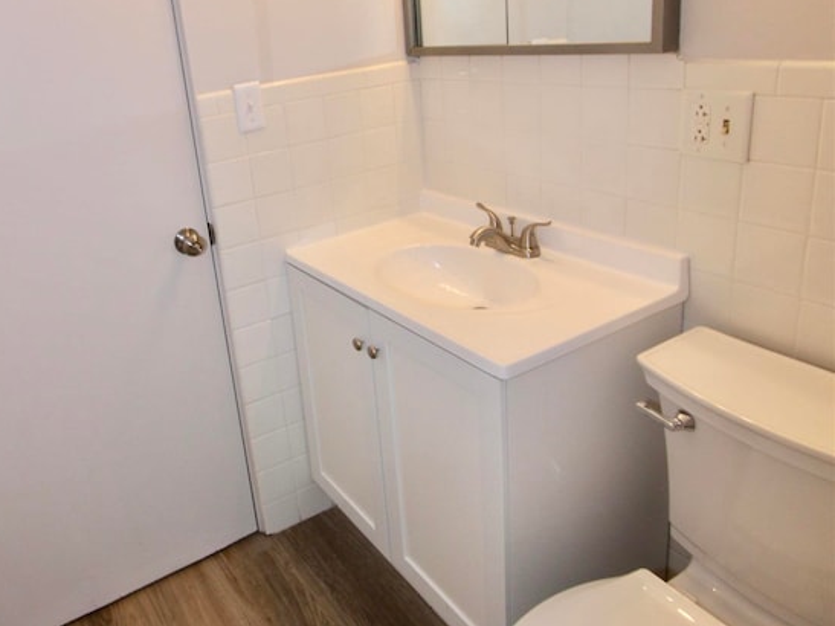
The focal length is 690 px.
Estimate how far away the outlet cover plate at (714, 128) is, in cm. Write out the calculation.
Edge pixels: (719, 91), (719, 161)
Physical span ≈ 12.3 cm
Apparent span = 161 − 91 = 70 px
Depth = focal length × physical span / apparent span = 690 × 12.3 / 70 = 121.2 cm
